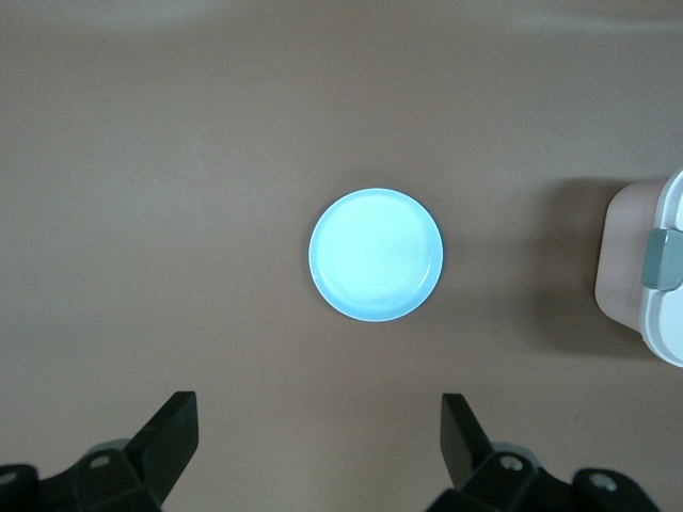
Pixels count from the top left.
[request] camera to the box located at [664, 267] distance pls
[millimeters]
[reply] Approximately 433 millimeters.
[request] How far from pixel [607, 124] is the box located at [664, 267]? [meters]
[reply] Estimated: 0.240 meters.
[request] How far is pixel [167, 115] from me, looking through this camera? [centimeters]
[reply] Pixel [167, 115] sits about 56.8 centimeters away.
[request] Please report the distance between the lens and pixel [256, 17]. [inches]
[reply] Roughly 21.8 inches.
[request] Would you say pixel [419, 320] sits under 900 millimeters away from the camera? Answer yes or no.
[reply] yes
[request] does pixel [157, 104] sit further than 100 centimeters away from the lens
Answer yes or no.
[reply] no
